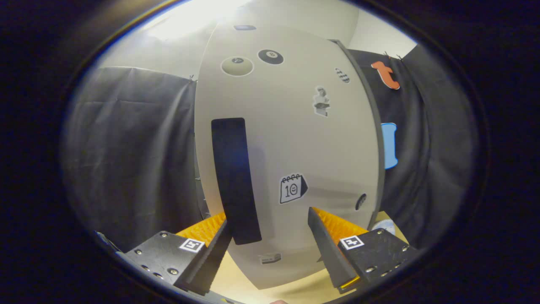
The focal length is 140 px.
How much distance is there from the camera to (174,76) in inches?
25.99

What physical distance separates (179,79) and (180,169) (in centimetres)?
80.4

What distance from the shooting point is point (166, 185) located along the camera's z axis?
0.681 meters

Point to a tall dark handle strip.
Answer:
(234, 181)

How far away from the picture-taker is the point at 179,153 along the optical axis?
0.792 m

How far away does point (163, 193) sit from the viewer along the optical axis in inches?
25.53

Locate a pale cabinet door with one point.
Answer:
(290,139)

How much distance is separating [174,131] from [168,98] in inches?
11.39

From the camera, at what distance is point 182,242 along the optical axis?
6.1 cm

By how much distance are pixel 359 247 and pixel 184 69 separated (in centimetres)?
145.0

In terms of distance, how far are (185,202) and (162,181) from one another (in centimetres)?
25.3

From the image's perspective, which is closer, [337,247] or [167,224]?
[337,247]

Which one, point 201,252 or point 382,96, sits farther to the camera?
point 382,96

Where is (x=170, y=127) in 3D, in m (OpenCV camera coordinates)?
(-0.675, -0.225, 0.707)

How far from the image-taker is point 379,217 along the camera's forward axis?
656 millimetres

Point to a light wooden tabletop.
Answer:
(290, 293)

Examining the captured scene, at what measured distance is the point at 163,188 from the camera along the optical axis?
2.131ft

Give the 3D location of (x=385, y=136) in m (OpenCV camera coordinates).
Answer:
(0.680, -0.146, 0.626)

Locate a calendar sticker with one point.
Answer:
(292, 188)

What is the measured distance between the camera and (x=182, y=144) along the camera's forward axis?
820 mm

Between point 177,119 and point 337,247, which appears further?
point 177,119
